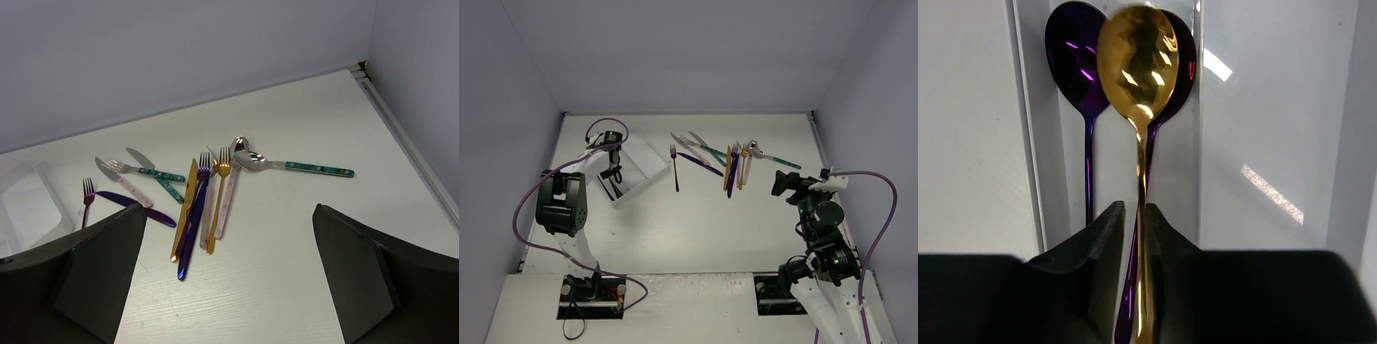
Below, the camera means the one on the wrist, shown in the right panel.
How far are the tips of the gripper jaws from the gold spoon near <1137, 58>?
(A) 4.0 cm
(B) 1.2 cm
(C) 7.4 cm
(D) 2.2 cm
(C)
